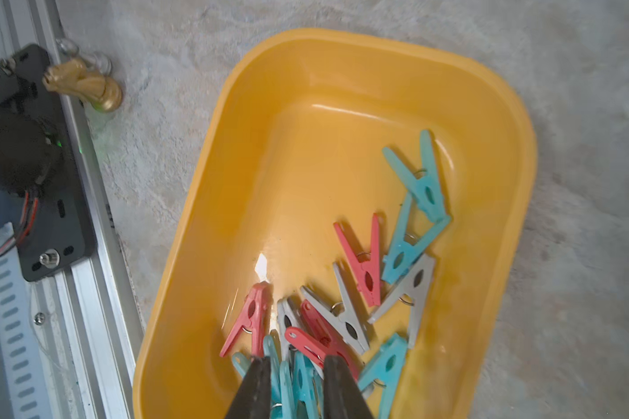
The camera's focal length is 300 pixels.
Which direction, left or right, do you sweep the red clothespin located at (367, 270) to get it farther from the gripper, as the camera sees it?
right
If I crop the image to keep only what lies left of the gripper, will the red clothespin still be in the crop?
no
